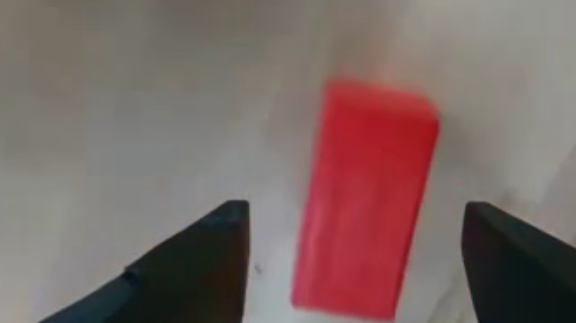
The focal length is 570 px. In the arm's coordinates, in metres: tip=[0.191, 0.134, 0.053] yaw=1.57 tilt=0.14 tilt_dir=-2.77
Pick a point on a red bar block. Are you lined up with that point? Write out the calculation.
Red bar block: pixel (378, 129)
Going straight down, the gripper lands at: (362, 173)
Error right in the picture ~ 0.004 m
Error up in the picture ~ 0.012 m
Picture right, in the arm's axes = (cos(yaw), sin(yaw)) = (cos(1.57), sin(1.57)) = (0.001, 1.000)
Picture up, in the arm's axes = (-sin(yaw), cos(yaw)) = (-1.000, 0.001)
Move = error right * picture right + error up * picture up = 0.004 * (0.001, 1.000) + 0.012 * (-1.000, 0.001) = (-0.012, 0.004) m
Target = tip + move = (0.191, 0.134) + (-0.012, 0.004) = (0.179, 0.138) m
Length of the move = sqrt((-0.012)**2 + 0.004**2) = 0.013 m
Lined up (within 0.02 m)? 0.013 < 0.02, so yes
